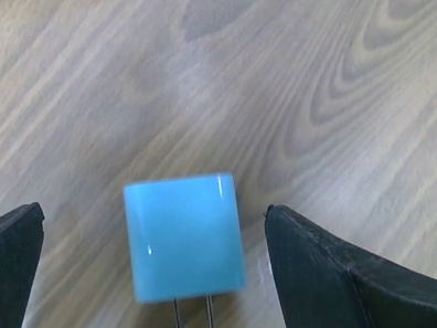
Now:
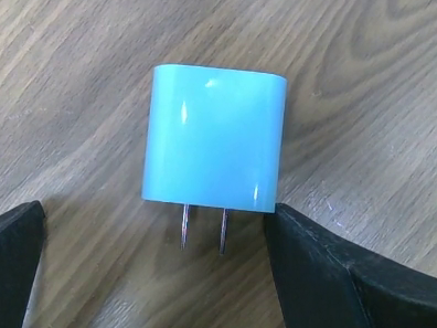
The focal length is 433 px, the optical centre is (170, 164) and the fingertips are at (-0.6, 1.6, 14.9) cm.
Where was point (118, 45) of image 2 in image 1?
[90, 153]
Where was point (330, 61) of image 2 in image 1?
[269, 160]
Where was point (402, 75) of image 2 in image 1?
[327, 169]
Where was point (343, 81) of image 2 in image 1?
[281, 176]
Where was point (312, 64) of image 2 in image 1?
[255, 163]
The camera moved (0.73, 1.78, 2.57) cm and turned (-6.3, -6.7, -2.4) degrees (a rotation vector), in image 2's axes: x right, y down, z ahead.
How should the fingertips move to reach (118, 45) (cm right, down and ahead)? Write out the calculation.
Match in image 1: (90, 153)
Lens distortion: small
Without the rotation = (90, 153) rotated by (6.3, 6.7, 2.4) degrees = (143, 103)
Parallax in y = 103 - 45 = 58 px
Pixels from centre = 103 - 164 = -61 px
Depth = (focal length * move down - pixels from centre * move ahead) / parallax = (433 * 1.78 - (-61) * 2.57) / 58 = (770.74 - (-156.77)) / 58 = 927.51 / 58 = 16.0 cm
Right of the camera = (x - centre x) * depth / focal length = (118 - 170) * 16.0 / 433 = -1.9 cm
Down from the camera = (y - centre y) * depth / focal length = (45 - 164) * 16.0 / 433 = -4.4 cm
Offset = (right, down, depth) - fingertips = (-1.9, -4.4, 16.0) - (-0.6, 1.6, 14.9) = (-1.3, -6.0, 1.1) cm
Between the fingers? no
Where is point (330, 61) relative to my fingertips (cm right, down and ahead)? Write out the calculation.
Match in image 1: (269, 160)
Lens distortion: small
Without the rotation = (269, 160) rotated by (6.3, 6.7, 2.4) degrees = (326, 117)
Parallax in y = 117 - 61 = 56 px
Pixels from centre = 117 - 164 = -47 px
Depth = (focal length * move down - pixels from centre * move ahead) / parallax = (433 * 1.78 - (-47) * 2.57) / 56 = (770.74 - (-120.79)) / 56 = 891.53 / 56 = 15.9 cm
Right of the camera = (x - centre x) * depth / focal length = (330 - 170) * 15.9 / 433 = 5.9 cm
Down from the camera = (y - centre y) * depth / focal length = (61 - 164) * 15.9 / 433 = -3.8 cm
Offset = (right, down, depth) - fingertips = (5.9, -3.8, 15.9) - (-0.6, 1.6, 14.9) = (6.5, -5.4, 1.0) cm
Between the fingers? no
